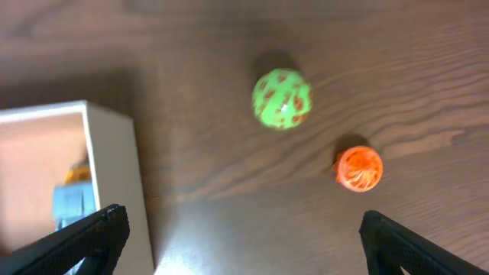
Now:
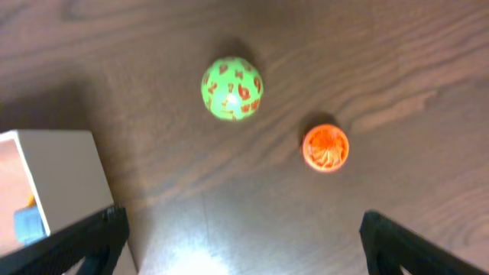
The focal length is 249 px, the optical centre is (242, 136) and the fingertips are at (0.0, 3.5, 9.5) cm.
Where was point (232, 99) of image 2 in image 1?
[287, 108]
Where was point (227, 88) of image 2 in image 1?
[283, 97]
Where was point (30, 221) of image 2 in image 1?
[69, 198]
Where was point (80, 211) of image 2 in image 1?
[120, 196]
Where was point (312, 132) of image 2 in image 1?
[349, 151]
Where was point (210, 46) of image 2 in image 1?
[261, 58]
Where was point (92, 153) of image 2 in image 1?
[130, 141]
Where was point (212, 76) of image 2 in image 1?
[269, 83]
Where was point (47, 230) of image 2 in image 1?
[96, 207]
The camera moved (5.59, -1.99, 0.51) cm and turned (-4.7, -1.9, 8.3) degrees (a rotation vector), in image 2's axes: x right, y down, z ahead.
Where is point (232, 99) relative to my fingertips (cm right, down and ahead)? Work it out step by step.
In image 1: (287, 108)
Lens distortion: small
With the camera's turn undone = (287, 108) rotated by (4.7, 1.9, -8.3) degrees = (290, 80)
Disparity in x = 290 − 232 = 58 px
Pixels from centre = 290 − 242 = 48 px
Depth = (focal length × move right − pixels from centre × move ahead) / disparity = (249 × 5.59 − 48 × 0.51) / 58 = (1391.91 − 24.48) / 58 = 1367.43 / 58 = 23.6 cm
Right of the camera = (x − centre x) × depth / focal length = (232 − 242) × 23.6 / 249 = -0.9 cm
Down from the camera = (y − centre y) × depth / focal length = (99 − 136) × 23.6 / 249 = -3.5 cm
Offset = (right, down, depth) − fingertips = (-0.9, -3.5, 23.6) − (0.0, 3.5, 9.5) = (-0.9, -7.0, 14.1) cm
Between the fingers? no
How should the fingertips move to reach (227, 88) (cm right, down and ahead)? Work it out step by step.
In image 1: (283, 97)
Lens distortion: small
With the camera's turn undone = (283, 97) rotated by (4.7, 1.9, -8.3) degrees = (285, 69)
Disparity in x = 285 − 227 = 58 px
Pixels from centre = 285 − 242 = 43 px
Depth = (focal length × move right − pixels from centre × move ahead) / disparity = (249 × 5.59 − 43 × 0.51) / 58 = (1391.91 − 21.93) / 58 = 1369.98 / 58 = 23.6 cm
Right of the camera = (x − centre x) × depth / focal length = (227 − 242) × 23.6 / 249 = -1.4 cm
Down from the camera = (y − centre y) × depth / focal length = (88 − 136) × 23.6 / 249 = -4.5 cm
Offset = (right, down, depth) − fingertips = (-1.4, -4.5, 23.6) − (0.0, 3.5, 9.5) = (-1.4, -8.0, 14.1) cm
Between the fingers? no
